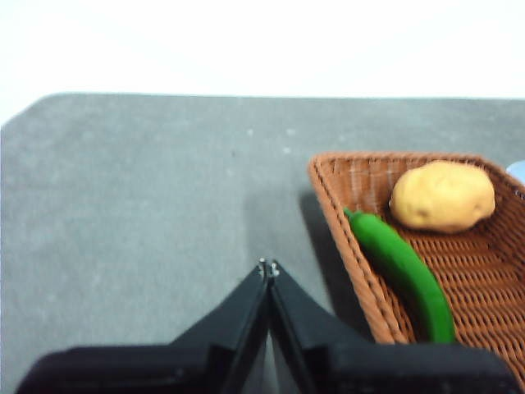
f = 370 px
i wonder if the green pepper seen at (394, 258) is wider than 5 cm no
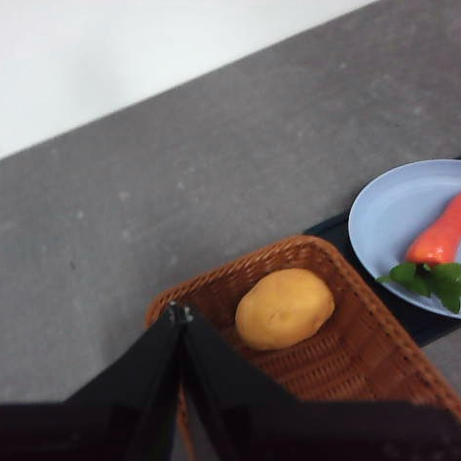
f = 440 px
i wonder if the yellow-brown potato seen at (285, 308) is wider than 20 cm no
